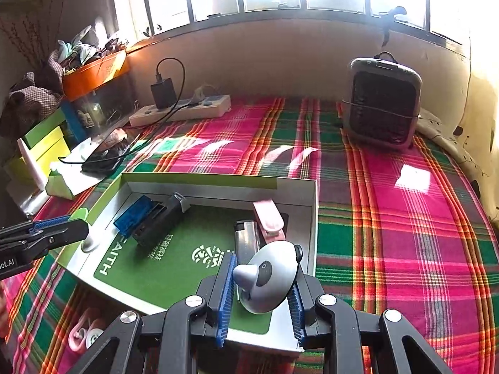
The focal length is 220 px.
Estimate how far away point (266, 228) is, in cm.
17.7
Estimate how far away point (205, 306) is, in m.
0.074
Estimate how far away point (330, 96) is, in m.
0.443
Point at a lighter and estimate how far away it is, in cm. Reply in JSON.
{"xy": [245, 239], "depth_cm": 18.9}
